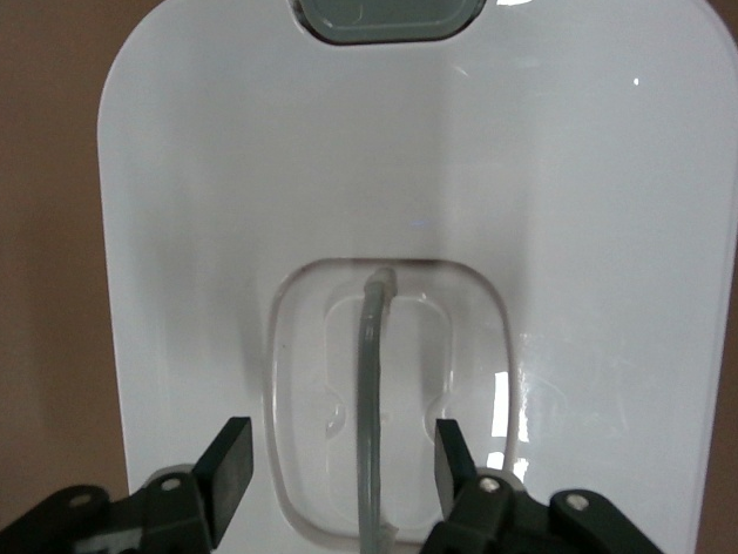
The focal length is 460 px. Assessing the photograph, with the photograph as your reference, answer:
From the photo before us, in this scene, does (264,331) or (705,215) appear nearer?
(705,215)

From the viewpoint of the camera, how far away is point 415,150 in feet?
0.502

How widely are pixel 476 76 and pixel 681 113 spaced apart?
64 millimetres

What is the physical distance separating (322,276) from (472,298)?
0.178 feet

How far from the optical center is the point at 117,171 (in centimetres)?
17.2

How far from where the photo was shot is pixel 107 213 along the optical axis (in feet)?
0.577

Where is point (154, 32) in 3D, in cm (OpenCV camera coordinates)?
(-7.6, -8.7, 16.1)

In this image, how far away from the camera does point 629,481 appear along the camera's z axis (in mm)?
162

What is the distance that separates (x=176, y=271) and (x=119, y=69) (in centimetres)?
7.6

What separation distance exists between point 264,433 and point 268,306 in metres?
0.053

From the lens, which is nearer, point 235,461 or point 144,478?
point 235,461

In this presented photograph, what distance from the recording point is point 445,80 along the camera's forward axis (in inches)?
5.83

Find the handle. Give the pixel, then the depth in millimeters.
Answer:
(372, 394), 161 millimeters

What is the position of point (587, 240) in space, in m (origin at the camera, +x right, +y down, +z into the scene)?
(0.072, -0.012, 0.149)

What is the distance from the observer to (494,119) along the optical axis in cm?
14.8

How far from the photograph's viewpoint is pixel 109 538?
102mm

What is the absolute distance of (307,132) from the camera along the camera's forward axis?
6.21 inches
